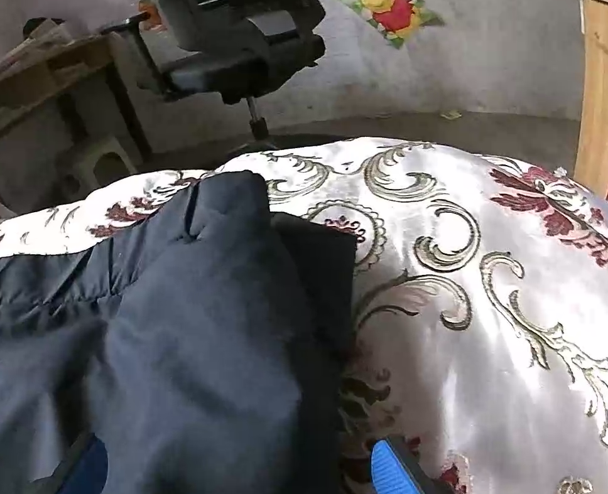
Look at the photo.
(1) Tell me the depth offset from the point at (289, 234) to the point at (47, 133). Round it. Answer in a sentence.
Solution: With the point at (289, 234) set to zero depth, the point at (47, 133) sits at 1.28 metres.
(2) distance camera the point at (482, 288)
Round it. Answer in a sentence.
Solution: The camera sees the point at (482, 288) at a depth of 0.21 metres.
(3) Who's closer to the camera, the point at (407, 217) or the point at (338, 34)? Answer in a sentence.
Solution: When the point at (407, 217) and the point at (338, 34) are compared by distance to the camera, the closer is the point at (407, 217).
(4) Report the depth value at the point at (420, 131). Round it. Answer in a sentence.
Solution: In camera coordinates, the point at (420, 131) has a depth of 1.54 metres.
